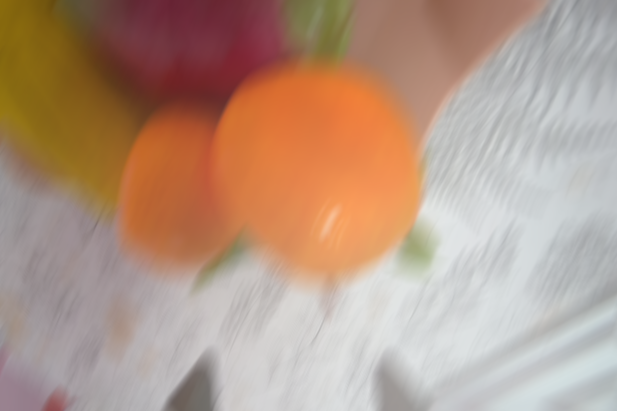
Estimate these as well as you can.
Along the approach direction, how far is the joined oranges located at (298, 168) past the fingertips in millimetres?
10
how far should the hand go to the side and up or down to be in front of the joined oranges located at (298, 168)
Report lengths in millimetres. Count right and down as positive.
[+1, -62]
